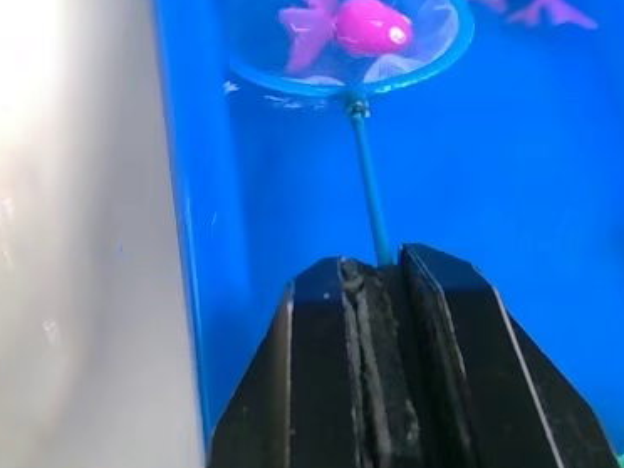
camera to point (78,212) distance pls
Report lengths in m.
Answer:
0.200 m
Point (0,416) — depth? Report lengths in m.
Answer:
0.175 m
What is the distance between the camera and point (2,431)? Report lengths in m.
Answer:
0.173 m
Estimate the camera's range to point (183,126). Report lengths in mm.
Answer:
139 mm
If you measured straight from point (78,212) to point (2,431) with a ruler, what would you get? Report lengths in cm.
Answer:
6.5 cm
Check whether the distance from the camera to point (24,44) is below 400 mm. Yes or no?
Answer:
yes
